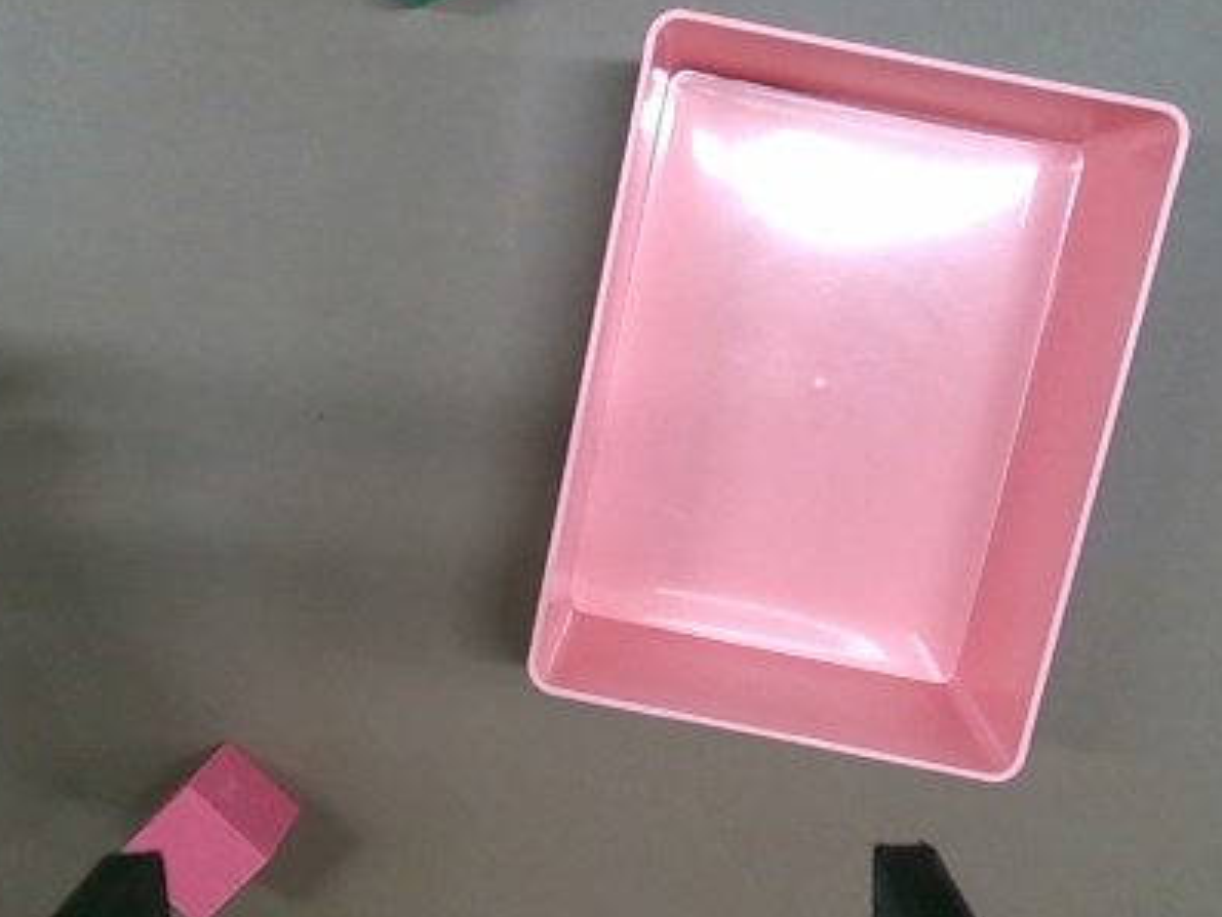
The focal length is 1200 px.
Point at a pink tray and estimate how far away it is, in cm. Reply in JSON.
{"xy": [878, 272], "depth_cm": 62.7}
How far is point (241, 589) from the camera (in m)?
0.678
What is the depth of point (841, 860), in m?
0.683
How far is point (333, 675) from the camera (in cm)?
68.3
